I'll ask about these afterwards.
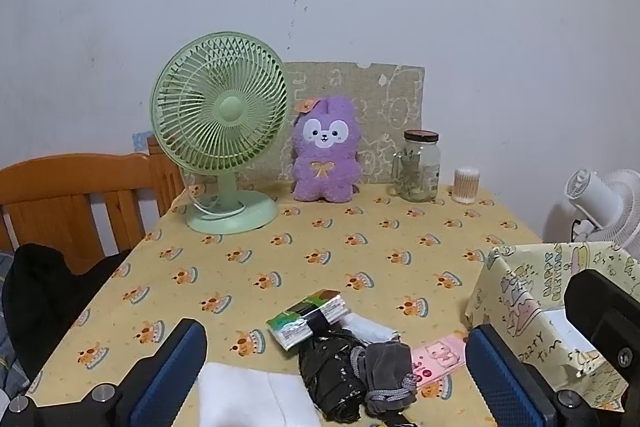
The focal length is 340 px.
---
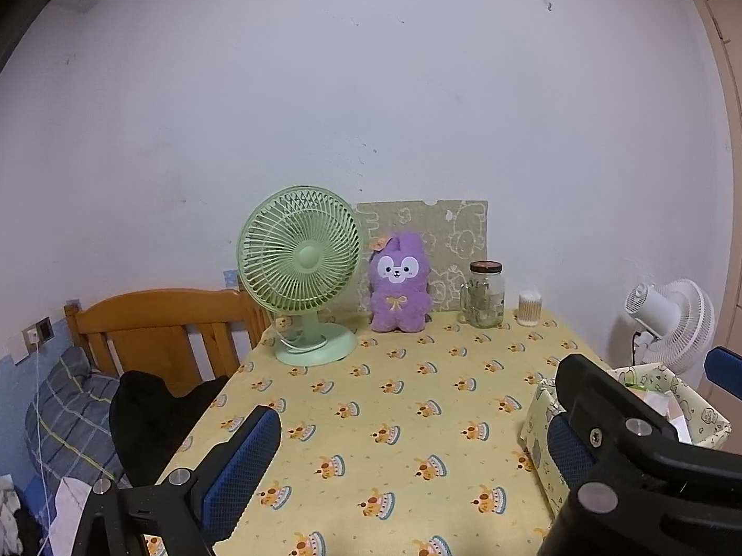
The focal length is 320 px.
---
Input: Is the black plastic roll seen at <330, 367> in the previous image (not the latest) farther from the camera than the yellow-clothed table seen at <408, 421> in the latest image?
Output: No
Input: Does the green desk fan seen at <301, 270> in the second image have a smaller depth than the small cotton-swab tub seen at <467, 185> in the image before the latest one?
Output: Yes
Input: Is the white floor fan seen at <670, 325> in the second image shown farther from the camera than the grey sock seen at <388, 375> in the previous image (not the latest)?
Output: Yes
